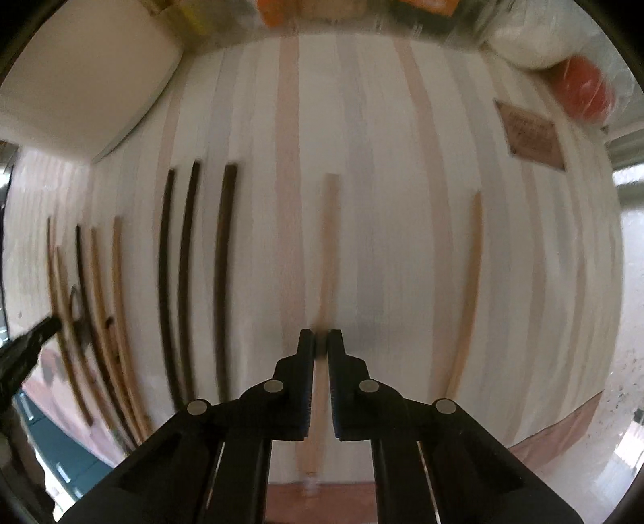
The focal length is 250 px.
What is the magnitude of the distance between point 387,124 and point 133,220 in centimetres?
15.9

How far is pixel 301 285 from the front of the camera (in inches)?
4.87

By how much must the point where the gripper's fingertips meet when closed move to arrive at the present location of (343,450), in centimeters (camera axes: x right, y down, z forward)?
(1.2, 7.5, 0.1)

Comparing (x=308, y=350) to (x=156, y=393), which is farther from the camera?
(x=156, y=393)

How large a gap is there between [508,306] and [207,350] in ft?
0.585

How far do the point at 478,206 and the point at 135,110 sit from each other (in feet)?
0.732

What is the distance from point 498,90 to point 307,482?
0.314 meters

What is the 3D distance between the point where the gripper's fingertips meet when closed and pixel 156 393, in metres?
0.124

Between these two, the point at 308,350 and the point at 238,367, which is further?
the point at 238,367

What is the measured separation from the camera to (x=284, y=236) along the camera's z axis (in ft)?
0.402

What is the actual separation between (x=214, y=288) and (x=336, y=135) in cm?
10.3

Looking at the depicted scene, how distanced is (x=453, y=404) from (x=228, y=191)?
13.5 cm

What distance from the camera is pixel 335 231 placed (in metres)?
0.121

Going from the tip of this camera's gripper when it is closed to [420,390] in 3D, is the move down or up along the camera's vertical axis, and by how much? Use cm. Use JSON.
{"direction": "down", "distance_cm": 3.0}

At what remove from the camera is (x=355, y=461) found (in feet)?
0.428

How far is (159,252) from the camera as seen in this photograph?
12.1 cm

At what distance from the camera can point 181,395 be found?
0.130 m

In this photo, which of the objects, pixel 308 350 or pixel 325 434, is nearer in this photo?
pixel 308 350

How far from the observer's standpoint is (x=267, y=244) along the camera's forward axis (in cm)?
12.3

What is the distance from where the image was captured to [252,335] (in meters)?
0.126

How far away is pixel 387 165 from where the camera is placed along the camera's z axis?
119mm

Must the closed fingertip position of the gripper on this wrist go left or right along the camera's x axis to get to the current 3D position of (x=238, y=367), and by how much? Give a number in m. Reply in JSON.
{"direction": "left", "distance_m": 0.047}

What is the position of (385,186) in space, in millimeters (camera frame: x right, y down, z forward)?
(32, -43, 119)

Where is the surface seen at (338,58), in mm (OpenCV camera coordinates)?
(10, -133, 114)

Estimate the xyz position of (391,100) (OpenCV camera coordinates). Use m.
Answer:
(0.040, -0.098, 0.116)
